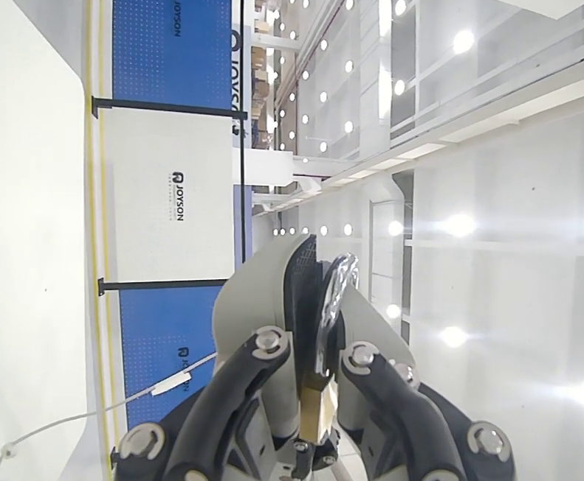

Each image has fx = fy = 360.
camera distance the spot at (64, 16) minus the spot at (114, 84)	-69 centimetres
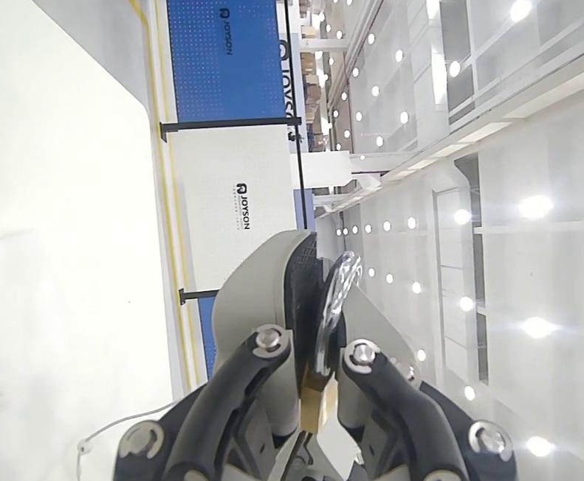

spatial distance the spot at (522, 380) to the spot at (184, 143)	690 centimetres
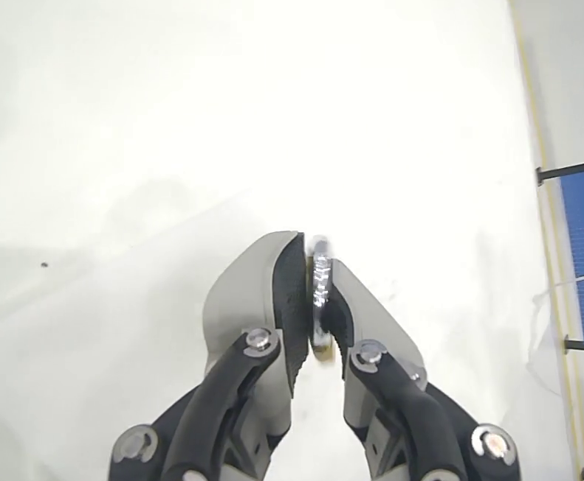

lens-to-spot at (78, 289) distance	14 centimetres
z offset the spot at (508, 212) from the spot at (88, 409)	30 centimetres
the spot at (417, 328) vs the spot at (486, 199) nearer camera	the spot at (417, 328)
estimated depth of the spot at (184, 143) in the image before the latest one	330 centimetres
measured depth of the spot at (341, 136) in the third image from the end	1032 centimetres
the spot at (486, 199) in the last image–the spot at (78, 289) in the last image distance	40 centimetres
